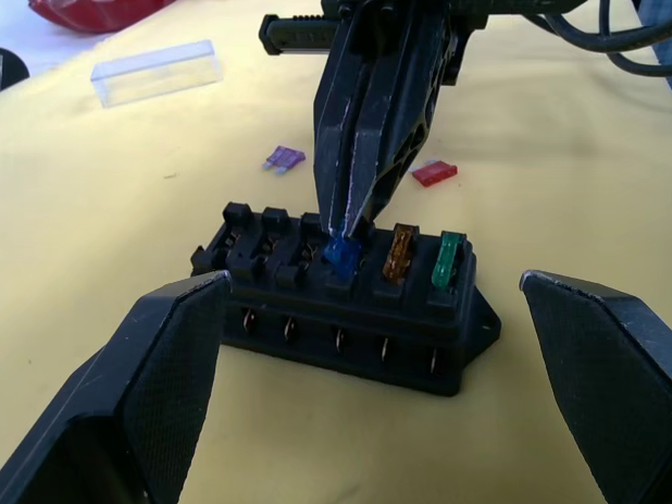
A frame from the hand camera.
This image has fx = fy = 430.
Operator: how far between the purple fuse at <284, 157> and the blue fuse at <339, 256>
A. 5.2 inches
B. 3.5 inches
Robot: A
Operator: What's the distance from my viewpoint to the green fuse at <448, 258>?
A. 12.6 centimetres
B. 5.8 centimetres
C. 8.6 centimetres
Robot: A
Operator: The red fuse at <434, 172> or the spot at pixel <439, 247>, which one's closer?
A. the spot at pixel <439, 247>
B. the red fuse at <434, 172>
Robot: A
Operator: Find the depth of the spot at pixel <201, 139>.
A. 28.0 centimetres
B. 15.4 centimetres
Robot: A
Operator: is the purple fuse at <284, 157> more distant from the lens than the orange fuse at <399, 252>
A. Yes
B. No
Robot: A
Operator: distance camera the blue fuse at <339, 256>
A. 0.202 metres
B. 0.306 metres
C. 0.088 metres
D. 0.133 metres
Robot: D
